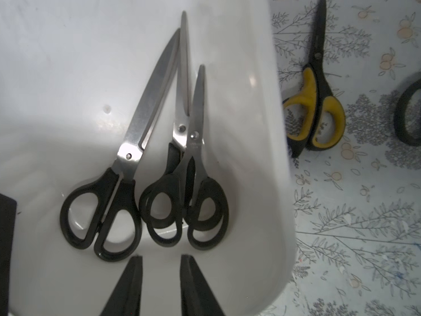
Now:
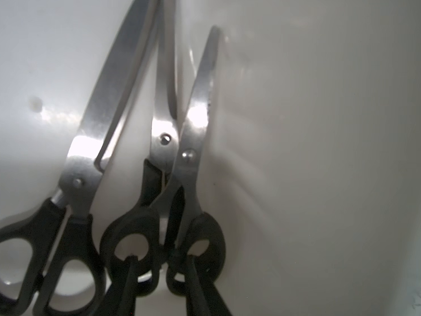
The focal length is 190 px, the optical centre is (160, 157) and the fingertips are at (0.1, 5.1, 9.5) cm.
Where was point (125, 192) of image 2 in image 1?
[156, 165]
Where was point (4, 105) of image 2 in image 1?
[88, 109]
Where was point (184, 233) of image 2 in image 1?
[197, 193]
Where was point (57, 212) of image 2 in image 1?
[114, 176]
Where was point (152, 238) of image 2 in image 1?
[174, 198]
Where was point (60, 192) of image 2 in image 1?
[117, 163]
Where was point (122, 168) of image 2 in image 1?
[155, 150]
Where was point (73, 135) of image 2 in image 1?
[127, 127]
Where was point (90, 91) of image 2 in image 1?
[138, 101]
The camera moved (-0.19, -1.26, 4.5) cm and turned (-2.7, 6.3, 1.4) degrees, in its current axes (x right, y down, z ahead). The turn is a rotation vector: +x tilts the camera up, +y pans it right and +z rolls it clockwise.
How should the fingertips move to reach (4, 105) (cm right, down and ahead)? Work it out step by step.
Same point in image 1: (88, 109)
Lens distortion: small
With the camera's turn undone = (88, 109) rotated by (2.7, -6.3, -1.4) degrees = (60, 99)
Shift in x = 60 - 4 = 56 px
Pixels from centre = 60 - 160 = -100 px
Depth = (focal length * move right - pixels from centre * move ahead) / shift = (190 * (-0.19) - (-100) * 4.5) / 56 = (-36.1 - (-450)) / 56 = 413.9 / 56 = 7.4 cm
Right of the camera = (x - centre x) * depth / focal length = (4 - 160) * 7.4 / 190 = -6.1 cm
Down from the camera = (y - centre y) * depth / focal length = (105 - 157) * 7.4 / 190 = -2.0 cm
Offset = (right, down, depth) - fingertips = (-6.1, -2.0, 7.4) - (0.1, 5.1, 9.5) = (-6.2, -7.1, -2.1) cm
Would the fingertips close on that exact spot? no
